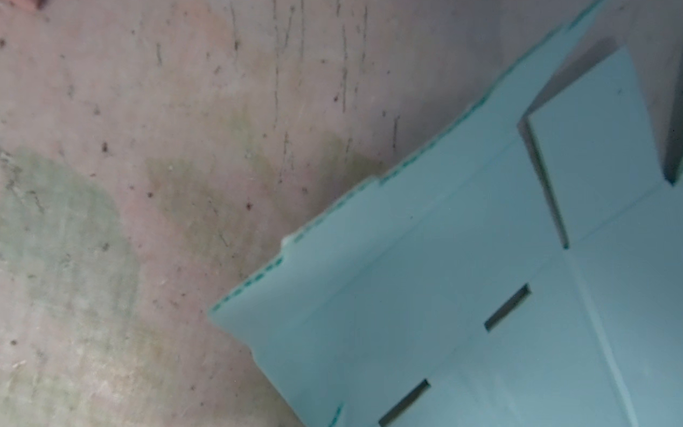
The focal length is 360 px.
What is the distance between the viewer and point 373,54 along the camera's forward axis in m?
0.11

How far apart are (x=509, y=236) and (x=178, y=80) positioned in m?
0.11

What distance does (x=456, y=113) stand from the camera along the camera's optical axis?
0.12m

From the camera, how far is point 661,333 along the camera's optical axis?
0.491 ft

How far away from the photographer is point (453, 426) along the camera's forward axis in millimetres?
123

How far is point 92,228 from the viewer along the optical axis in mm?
87

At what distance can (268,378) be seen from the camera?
105mm

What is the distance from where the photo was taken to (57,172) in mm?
84

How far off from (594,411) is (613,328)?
3.1cm

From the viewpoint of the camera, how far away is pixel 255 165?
0.10m

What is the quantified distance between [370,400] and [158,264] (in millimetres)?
76

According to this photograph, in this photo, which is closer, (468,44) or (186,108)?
(186,108)

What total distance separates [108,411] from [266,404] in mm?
46

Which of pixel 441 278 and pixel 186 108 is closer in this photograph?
pixel 186 108

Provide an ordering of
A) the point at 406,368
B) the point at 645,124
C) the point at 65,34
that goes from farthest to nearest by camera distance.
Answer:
1. the point at 645,124
2. the point at 406,368
3. the point at 65,34

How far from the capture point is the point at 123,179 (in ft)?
0.29

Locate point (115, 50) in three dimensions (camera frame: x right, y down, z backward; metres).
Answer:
(-0.054, -0.036, -0.087)

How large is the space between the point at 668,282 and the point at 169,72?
180mm

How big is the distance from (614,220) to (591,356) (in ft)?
0.15

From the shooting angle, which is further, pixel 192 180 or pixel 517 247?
pixel 517 247

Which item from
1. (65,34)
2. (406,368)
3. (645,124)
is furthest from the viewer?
(645,124)

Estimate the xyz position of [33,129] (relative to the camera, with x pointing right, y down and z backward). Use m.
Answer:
(-0.074, -0.019, -0.082)

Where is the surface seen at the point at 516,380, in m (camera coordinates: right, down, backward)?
(0.060, 0.055, -0.129)
